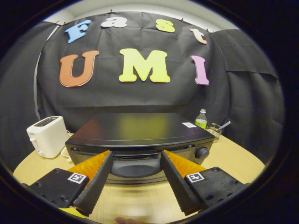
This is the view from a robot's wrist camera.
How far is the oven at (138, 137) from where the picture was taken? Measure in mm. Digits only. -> 190
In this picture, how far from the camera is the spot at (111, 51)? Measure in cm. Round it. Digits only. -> 54
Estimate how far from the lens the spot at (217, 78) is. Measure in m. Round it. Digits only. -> 0.76
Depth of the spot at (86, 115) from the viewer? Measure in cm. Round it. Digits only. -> 54
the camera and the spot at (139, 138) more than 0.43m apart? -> no
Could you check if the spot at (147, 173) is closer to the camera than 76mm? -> no
